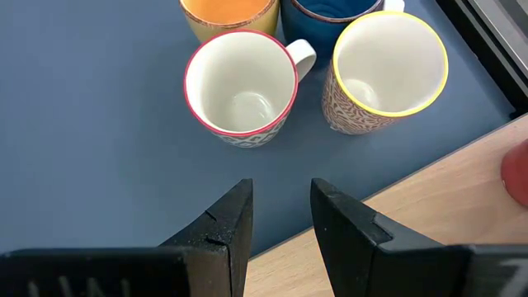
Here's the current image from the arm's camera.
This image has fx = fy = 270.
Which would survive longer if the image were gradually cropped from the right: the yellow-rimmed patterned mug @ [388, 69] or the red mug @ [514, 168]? the yellow-rimmed patterned mug
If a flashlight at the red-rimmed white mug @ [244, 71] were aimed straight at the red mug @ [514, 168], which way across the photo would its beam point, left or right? right
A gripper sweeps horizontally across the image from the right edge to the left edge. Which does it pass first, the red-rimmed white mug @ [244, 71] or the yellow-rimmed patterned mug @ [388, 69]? the yellow-rimmed patterned mug
